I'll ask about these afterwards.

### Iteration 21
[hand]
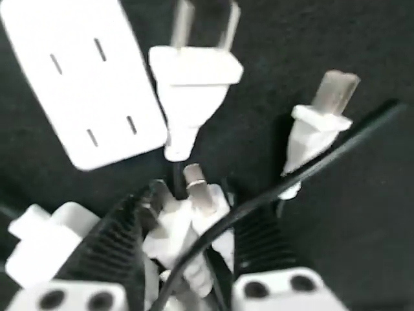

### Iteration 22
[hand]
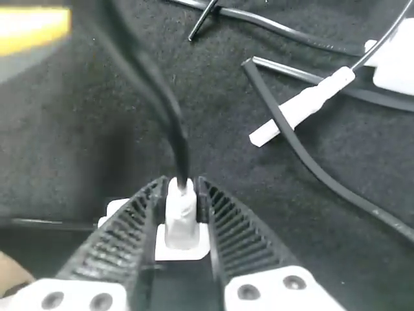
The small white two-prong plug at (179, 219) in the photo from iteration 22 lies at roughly 12 cm from the camera.
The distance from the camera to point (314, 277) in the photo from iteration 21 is 8 cm.

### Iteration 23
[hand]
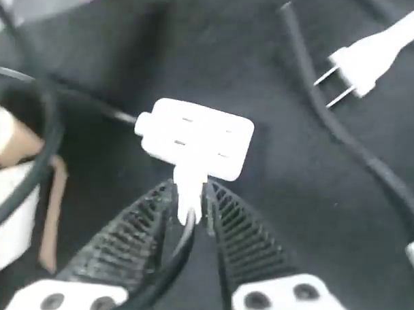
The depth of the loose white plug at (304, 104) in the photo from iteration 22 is 13 cm.
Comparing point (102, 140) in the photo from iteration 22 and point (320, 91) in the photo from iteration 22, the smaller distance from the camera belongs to point (320, 91) in the photo from iteration 22.
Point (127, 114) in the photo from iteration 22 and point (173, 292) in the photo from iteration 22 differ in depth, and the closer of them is point (173, 292) in the photo from iteration 22.
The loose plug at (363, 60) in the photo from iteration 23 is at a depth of 15 cm.
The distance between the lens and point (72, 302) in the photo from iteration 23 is 7 cm.
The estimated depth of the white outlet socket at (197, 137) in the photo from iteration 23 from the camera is 16 cm.
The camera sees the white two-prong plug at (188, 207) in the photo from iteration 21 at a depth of 12 cm.
